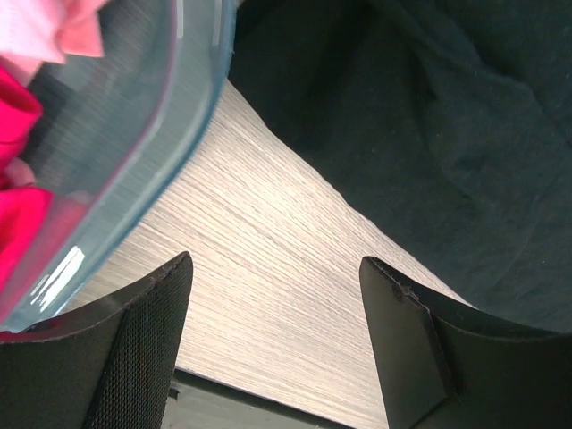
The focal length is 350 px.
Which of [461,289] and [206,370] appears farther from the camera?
[206,370]

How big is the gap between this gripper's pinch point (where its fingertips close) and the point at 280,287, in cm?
11.4

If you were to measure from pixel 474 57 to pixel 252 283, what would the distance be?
7.46 inches

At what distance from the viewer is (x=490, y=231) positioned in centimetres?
25.0

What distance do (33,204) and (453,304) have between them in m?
0.17

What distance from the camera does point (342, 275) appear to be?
0.26m

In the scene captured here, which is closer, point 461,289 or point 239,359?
point 461,289

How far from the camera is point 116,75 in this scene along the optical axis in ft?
0.51

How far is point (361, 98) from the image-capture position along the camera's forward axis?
0.18m

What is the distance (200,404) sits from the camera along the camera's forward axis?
0.35m

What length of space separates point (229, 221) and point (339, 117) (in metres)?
0.09

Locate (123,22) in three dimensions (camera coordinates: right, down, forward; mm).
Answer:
(-67, -80, 143)

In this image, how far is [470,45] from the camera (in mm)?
164

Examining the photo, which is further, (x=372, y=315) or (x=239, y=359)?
(x=239, y=359)

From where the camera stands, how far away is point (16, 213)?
5.85 inches

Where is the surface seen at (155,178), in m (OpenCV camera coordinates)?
(-0.071, -0.021, 0.189)

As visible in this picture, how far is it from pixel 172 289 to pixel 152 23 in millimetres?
109

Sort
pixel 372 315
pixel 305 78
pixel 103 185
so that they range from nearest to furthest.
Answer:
1. pixel 372 315
2. pixel 305 78
3. pixel 103 185

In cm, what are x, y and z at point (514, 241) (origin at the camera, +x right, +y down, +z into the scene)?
(17.0, 1.9, 25.9)

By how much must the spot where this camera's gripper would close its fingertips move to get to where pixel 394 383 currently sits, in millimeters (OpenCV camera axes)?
(36, 33, -43)

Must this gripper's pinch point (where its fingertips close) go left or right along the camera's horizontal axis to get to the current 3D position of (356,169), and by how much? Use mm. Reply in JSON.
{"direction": "right", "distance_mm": 43}

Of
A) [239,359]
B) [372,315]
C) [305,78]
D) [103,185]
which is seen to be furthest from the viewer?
[239,359]

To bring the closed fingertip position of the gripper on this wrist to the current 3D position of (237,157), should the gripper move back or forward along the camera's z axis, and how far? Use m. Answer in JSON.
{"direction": "forward", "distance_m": 0.039}

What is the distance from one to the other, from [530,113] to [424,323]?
17.2 cm

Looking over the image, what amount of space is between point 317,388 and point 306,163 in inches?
10.65

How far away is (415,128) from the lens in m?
0.19

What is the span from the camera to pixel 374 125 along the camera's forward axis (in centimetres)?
18.7
